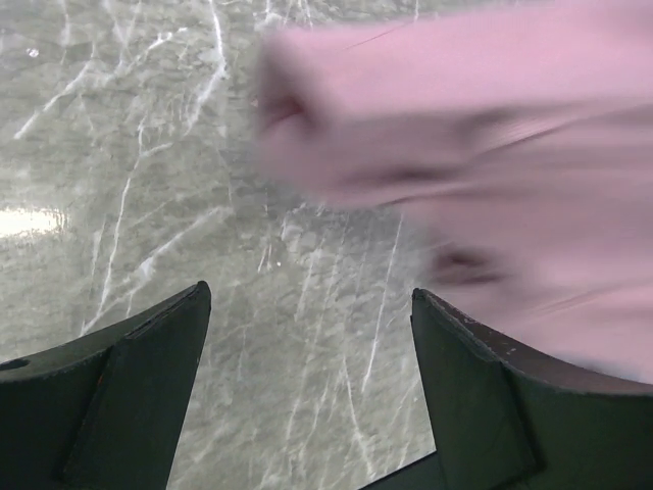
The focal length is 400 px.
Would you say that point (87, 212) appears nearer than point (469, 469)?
No

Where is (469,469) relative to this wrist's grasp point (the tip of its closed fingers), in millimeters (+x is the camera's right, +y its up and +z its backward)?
(39, -33, 58)

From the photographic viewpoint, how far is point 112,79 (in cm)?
32.1

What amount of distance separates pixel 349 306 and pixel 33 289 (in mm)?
284

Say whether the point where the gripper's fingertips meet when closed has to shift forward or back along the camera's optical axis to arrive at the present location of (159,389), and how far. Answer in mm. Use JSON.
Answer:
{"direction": "back", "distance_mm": 44}

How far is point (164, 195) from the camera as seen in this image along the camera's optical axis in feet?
1.115

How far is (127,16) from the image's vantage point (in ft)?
1.080

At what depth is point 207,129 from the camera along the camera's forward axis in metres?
0.362

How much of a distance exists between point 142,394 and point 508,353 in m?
0.086

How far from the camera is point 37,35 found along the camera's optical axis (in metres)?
0.296

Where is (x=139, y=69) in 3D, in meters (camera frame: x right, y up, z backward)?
(-0.156, 0.149, -0.333)

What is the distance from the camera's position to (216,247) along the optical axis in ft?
1.187

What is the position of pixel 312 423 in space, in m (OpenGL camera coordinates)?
(-0.013, -0.179, -0.407)

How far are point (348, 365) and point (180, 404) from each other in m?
0.329

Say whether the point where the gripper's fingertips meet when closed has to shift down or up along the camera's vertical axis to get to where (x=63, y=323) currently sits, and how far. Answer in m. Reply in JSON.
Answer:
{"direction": "down", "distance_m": 0.039}

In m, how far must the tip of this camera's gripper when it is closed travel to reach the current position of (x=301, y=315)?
0.262

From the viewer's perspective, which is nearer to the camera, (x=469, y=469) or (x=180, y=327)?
(x=469, y=469)

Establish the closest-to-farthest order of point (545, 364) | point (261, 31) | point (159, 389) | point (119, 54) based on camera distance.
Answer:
point (545, 364), point (159, 389), point (119, 54), point (261, 31)

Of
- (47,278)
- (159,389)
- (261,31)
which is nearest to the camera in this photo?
(159,389)

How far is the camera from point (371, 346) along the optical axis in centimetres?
45.2

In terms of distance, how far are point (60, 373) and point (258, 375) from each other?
12.85 inches

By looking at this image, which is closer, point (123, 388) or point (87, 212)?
point (123, 388)

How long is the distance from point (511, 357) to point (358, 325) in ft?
1.194

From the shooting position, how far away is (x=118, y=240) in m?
0.319

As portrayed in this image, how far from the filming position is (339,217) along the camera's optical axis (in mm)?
435

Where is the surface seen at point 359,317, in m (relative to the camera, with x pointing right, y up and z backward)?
(0.038, -0.078, -0.444)

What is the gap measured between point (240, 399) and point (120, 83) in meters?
0.292
